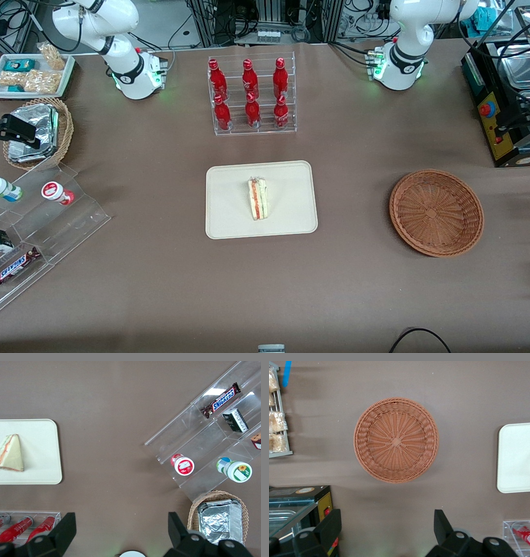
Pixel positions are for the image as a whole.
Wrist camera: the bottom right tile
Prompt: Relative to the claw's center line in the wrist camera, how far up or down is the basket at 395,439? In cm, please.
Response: up 5.9

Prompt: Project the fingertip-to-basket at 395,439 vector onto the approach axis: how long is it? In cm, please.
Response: 43.8

